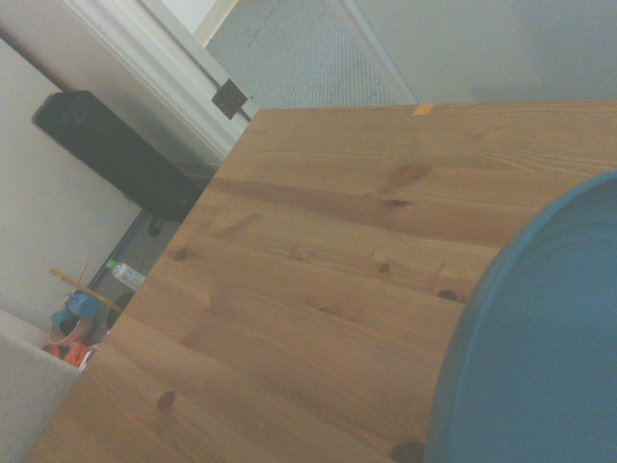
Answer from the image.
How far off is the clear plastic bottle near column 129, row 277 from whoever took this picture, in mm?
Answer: 2035 mm
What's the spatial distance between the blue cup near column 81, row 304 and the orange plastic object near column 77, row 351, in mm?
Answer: 180 mm
